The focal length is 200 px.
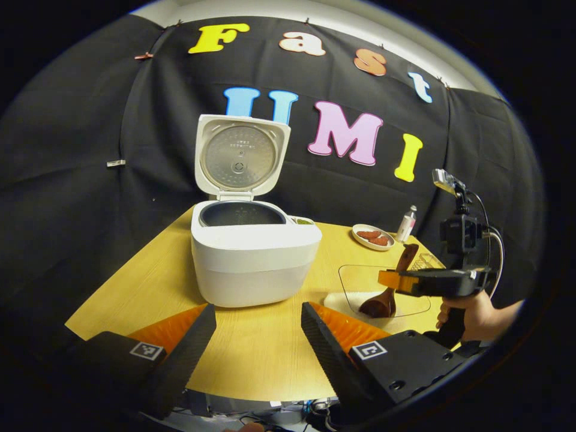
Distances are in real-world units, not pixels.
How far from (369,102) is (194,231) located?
101.3 cm

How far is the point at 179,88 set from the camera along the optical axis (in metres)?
0.610

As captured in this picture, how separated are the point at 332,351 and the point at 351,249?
2.163ft

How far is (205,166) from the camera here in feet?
1.490

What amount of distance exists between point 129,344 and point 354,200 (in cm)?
100.9

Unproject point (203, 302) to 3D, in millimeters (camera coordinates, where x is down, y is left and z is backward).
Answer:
(208, 171, -335)

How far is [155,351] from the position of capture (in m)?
0.052

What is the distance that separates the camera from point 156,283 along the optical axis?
1.118 feet

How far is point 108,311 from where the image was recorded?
0.205 metres

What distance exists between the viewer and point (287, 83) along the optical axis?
0.702 m

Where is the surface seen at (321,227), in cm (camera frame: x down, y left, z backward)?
(5.9, -15.1, -85.3)

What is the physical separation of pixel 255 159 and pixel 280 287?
0.378 metres

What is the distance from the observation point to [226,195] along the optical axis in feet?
1.731

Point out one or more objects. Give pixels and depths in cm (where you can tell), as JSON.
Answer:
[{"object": "clear container", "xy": [350, 279]}, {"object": "spoon", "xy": [387, 296], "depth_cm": 33.3}, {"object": "light wood bench", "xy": [151, 282], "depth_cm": 33.8}]

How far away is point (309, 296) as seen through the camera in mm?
424

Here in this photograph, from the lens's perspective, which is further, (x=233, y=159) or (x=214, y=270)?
(x=233, y=159)

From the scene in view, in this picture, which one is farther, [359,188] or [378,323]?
[359,188]

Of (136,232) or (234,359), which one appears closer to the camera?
(234,359)
